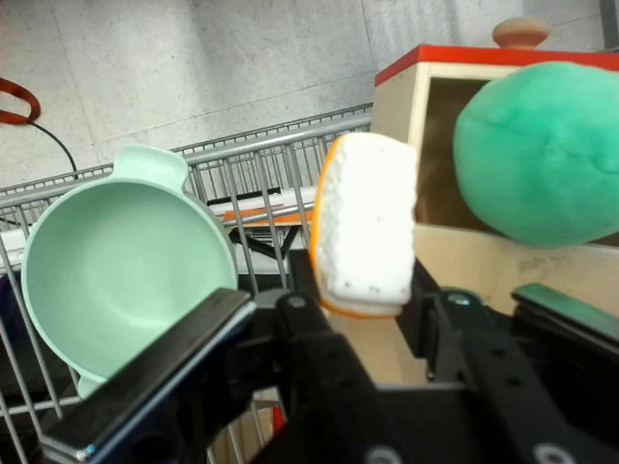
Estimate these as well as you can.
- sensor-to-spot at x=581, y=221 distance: 164 mm.
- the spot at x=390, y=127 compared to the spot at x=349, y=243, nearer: The spot at x=349, y=243.
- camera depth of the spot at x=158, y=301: 291 mm.
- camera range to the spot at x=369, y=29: 942 mm.
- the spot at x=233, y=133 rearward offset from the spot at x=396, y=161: 817 mm.
